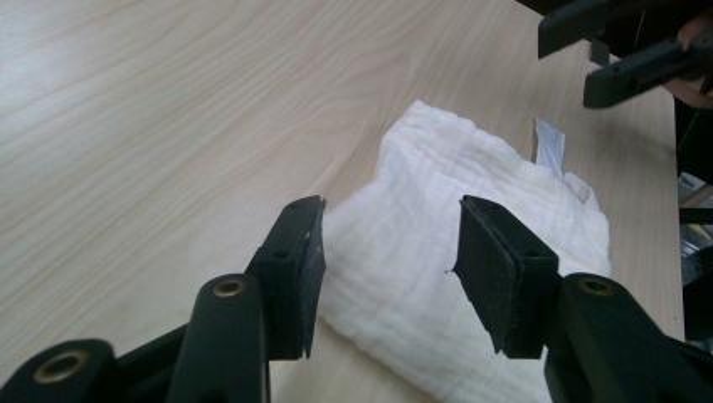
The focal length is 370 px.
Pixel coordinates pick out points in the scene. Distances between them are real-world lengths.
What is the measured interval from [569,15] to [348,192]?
0.16m

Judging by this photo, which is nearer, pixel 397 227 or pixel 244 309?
pixel 244 309

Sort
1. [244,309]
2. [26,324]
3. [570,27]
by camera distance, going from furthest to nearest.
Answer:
[570,27] > [26,324] > [244,309]

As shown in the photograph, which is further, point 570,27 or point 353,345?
point 570,27

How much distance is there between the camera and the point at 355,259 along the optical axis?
0.17m

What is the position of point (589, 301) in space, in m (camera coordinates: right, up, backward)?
(0.040, -0.017, -0.062)

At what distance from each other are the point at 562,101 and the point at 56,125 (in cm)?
36.0

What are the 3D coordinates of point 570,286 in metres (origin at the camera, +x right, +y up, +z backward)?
(0.039, -0.015, -0.065)

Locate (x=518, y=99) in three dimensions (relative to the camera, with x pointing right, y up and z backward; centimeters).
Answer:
(13.4, 8.4, -30.0)

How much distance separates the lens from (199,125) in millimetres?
206

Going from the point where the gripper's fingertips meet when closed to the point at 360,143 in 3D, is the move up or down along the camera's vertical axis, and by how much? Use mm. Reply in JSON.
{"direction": "up", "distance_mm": 44}

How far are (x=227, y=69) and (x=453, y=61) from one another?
181 mm

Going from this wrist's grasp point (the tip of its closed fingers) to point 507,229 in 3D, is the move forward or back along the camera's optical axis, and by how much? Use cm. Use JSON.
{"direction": "back", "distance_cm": 3.3}

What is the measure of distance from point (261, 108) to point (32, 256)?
0.13 metres

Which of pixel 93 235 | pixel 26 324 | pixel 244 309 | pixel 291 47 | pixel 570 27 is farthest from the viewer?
pixel 291 47

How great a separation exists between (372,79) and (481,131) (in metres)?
0.09

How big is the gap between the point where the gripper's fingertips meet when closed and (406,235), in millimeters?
68

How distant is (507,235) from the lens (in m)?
0.08

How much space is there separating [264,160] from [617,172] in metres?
0.27

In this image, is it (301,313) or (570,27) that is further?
(570,27)

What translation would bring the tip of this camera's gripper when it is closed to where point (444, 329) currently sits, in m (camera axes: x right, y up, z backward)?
(0.030, -0.050, -0.049)

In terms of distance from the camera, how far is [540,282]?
0.07 meters

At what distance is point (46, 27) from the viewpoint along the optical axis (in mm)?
215

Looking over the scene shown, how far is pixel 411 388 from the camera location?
163mm

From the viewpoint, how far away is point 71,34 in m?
0.22

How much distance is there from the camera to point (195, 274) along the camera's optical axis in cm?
16.4

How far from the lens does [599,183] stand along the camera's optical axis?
27.0cm
